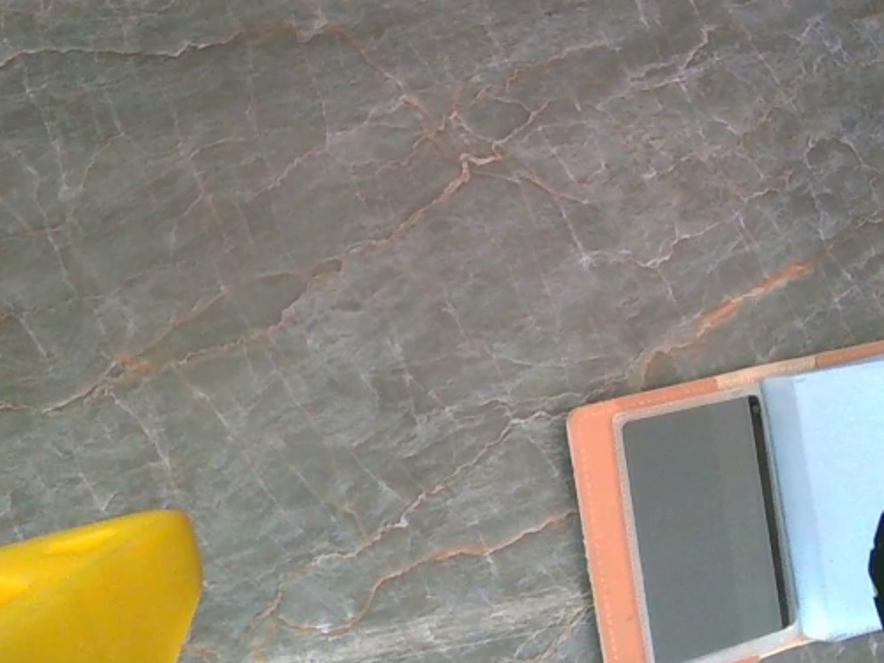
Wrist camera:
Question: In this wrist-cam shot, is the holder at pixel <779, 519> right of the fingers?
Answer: yes

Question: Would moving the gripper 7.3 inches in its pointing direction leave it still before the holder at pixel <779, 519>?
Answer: no

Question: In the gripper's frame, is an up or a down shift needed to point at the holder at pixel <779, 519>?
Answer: down

